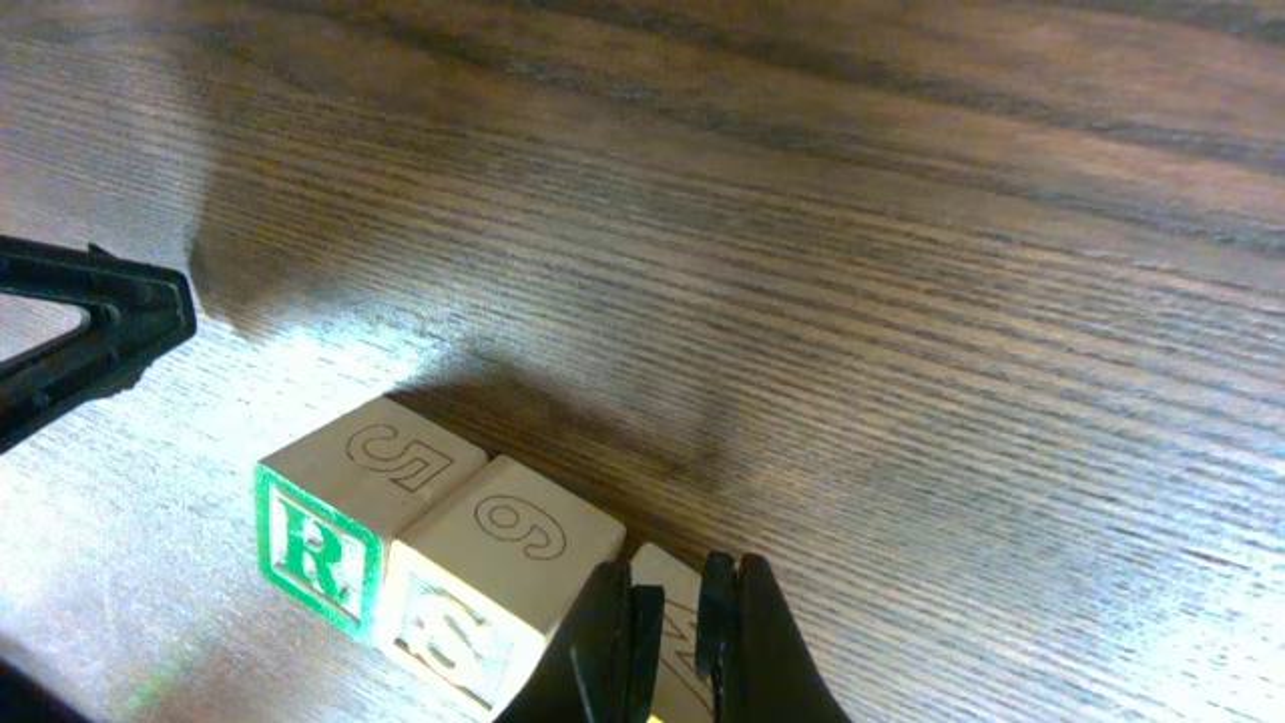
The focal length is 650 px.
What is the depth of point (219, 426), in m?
0.173
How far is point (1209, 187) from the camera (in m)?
0.073
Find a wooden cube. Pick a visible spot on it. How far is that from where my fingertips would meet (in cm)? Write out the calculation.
Where the fingertips would meet: at (635, 598), depth ≈ 9.5 cm
Wooden cube: at (354, 480), depth ≈ 11.7 cm
Forward = object depth − fingertip depth = 11.7 − 9.5 = 2.2 cm
Right of the fingertips ≈ -5.1 cm
Down from the fingertips ≈ -1.3 cm
Distance = √(forward² + right² + down²) = √(2.2² + (-5.1)² + (-1.3)²) = 5.7 cm
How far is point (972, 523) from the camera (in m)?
0.098
